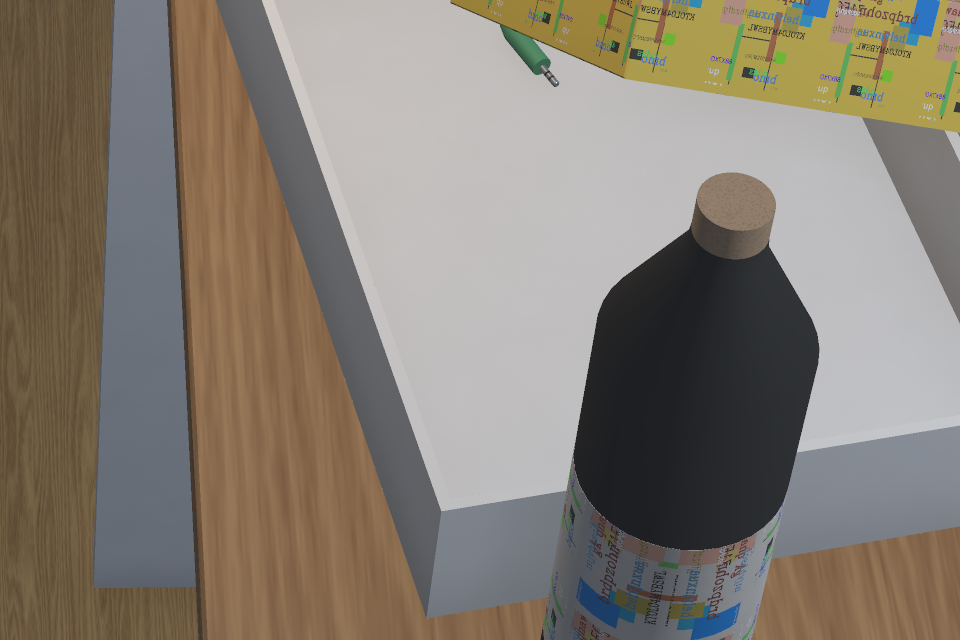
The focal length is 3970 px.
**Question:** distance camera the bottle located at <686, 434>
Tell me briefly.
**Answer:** I'd say 1.52 metres.

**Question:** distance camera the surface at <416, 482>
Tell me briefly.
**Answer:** I'd say 1.72 metres.

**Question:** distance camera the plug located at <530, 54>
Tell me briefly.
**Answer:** I'd say 1.96 metres.

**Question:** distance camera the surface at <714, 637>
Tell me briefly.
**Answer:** I'd say 1.63 metres.

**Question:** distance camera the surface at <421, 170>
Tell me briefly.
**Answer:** I'd say 1.91 metres.

